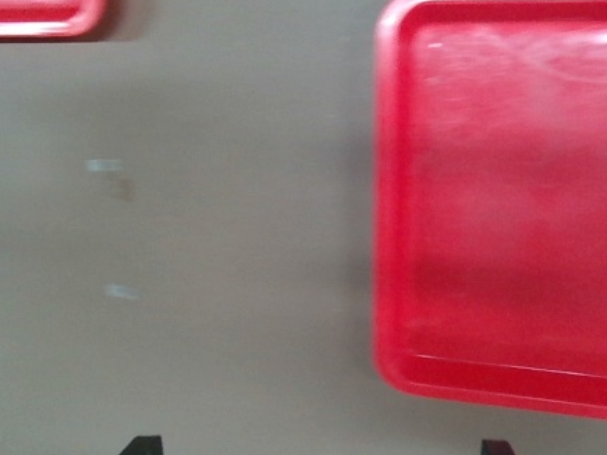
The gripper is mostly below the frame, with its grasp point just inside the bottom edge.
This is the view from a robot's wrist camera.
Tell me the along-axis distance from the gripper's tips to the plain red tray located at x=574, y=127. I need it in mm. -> 256
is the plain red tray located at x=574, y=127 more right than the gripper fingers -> yes
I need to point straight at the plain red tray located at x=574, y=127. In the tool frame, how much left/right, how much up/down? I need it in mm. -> 173 right; 128 up
